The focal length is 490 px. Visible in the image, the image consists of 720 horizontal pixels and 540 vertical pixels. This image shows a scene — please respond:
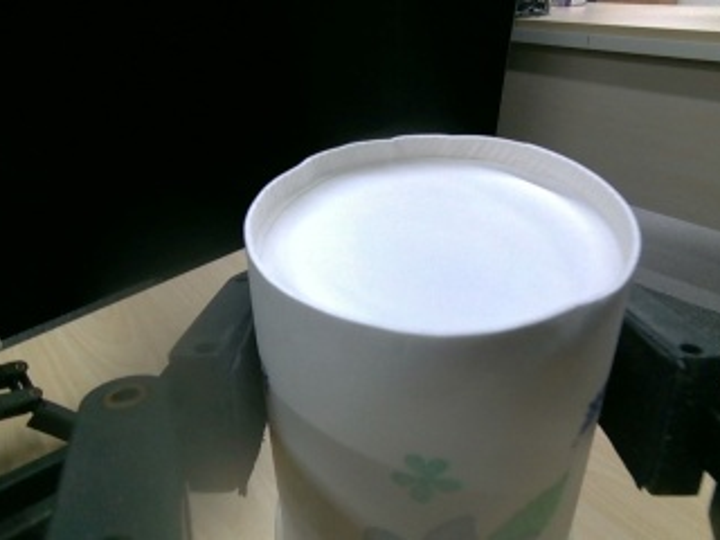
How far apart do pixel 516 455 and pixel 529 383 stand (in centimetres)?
1.2

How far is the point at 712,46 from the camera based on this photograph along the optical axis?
1.138 meters

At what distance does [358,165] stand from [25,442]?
0.387 metres

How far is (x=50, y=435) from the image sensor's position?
34.4cm

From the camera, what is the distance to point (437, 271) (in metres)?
0.072

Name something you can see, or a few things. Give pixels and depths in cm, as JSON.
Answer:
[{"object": "top cup", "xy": [444, 338], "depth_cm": 5.5}]

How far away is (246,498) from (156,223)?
0.575m

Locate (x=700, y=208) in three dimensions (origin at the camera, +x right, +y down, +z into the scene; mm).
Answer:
(956, -174, 1324)

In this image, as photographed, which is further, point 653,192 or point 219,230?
point 653,192

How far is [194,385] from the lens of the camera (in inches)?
2.86

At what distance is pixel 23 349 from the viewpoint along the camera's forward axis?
0.449 metres

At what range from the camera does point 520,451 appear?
0.065 metres

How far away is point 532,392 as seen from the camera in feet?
0.199

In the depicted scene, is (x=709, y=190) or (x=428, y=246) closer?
(x=428, y=246)

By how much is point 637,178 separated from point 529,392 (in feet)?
5.287

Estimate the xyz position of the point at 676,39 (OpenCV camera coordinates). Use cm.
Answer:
(79.2, -57.8, 118.5)

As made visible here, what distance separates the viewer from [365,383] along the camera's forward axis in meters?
0.061

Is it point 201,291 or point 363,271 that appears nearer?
point 363,271
